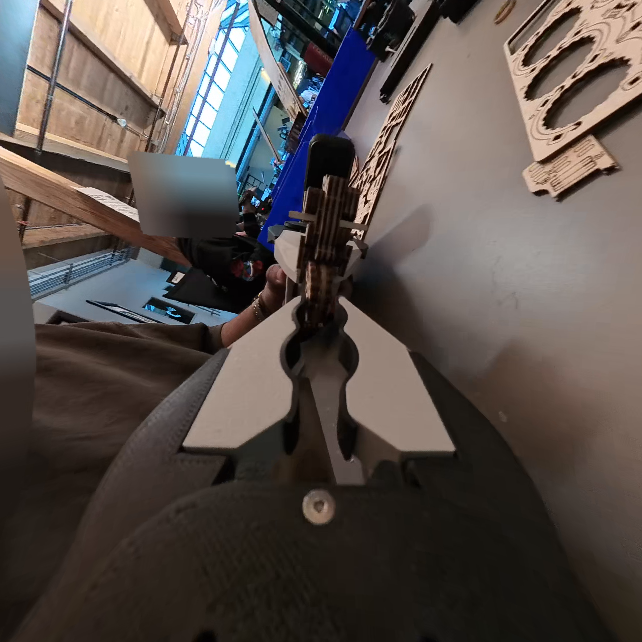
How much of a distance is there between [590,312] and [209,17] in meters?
7.550

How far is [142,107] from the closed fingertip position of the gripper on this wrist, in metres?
6.791

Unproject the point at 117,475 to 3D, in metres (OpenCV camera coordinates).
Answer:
(-0.044, 0.033, 0.058)

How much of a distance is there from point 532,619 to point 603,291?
11.4 centimetres

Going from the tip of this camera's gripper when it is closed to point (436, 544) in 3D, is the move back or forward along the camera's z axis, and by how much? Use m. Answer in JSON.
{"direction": "back", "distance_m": 0.107}

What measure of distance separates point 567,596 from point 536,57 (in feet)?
0.955

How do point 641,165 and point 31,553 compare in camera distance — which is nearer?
point 641,165

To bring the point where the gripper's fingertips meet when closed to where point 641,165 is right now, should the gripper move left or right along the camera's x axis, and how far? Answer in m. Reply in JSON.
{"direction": "right", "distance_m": 0.128}

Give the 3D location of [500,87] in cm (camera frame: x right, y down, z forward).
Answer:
(14.1, -18.3, 21.1)

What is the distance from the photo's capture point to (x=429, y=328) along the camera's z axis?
0.176m

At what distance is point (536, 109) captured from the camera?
6.34 inches

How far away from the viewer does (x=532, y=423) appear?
0.105m

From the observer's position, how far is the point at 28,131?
2.821 meters

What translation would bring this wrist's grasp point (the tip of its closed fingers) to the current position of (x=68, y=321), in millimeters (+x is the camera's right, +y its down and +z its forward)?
(-712, 17, 606)

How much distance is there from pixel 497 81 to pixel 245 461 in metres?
0.316

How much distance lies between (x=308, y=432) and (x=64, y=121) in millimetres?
5231

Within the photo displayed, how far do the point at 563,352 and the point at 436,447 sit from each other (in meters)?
0.081

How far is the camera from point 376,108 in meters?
0.561

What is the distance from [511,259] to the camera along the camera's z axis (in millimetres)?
143

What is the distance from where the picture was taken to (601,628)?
0.041 m

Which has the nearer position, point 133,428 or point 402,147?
point 133,428

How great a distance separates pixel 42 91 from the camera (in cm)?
296.3

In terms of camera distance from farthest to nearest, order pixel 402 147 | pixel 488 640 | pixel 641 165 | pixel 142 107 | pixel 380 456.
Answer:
pixel 142 107 → pixel 402 147 → pixel 641 165 → pixel 380 456 → pixel 488 640

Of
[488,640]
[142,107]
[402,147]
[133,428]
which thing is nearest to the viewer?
[488,640]

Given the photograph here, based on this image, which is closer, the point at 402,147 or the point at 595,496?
the point at 595,496

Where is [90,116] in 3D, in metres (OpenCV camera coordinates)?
(-3.241, -2.874, 3.780)

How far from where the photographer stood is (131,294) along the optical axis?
4.617 meters
